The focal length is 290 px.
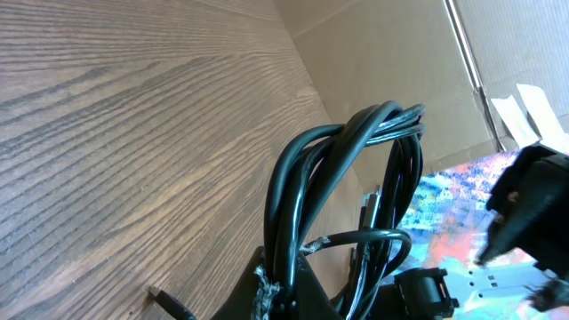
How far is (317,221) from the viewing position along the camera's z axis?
552mm

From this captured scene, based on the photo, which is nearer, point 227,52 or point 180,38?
point 180,38

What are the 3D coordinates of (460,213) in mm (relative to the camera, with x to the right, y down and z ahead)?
(626, 190, 1023)

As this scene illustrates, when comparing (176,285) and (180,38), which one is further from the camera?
(180,38)

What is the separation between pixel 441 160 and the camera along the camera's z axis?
37.27 inches

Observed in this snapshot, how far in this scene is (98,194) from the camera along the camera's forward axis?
20.6 cm

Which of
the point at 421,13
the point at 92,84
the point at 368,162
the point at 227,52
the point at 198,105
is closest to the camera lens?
the point at 92,84

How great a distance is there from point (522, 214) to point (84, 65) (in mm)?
334

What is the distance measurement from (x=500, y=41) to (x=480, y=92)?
0.463ft

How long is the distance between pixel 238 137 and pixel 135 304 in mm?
249

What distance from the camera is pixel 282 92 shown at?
2.110 ft

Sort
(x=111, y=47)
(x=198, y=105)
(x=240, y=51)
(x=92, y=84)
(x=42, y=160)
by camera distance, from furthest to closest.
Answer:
(x=240, y=51) > (x=198, y=105) > (x=111, y=47) > (x=92, y=84) > (x=42, y=160)

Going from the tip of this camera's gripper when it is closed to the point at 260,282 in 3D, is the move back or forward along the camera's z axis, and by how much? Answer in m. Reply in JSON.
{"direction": "back", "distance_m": 0.027}

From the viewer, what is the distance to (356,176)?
3.317 feet

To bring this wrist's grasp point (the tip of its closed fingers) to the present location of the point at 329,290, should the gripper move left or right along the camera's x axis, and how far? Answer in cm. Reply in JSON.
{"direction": "right", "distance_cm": 7.5}

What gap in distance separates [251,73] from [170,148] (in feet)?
0.954

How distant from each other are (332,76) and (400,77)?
8.09 inches

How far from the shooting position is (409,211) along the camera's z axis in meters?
1.059

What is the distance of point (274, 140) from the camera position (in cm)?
51.3

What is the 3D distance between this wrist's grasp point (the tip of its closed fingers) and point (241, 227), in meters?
0.253

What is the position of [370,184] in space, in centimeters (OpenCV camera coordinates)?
(30.1, 8.5, 102.7)

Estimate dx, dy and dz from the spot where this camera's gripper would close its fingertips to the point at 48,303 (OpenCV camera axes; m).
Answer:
(-0.131, 0.046, 0.064)

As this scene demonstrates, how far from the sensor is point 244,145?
16.29 inches

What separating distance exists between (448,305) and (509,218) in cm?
34.1

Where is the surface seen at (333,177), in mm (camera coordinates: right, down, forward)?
(15, 5, 87)

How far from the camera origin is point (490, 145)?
90.2cm

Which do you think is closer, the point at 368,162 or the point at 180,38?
the point at 180,38
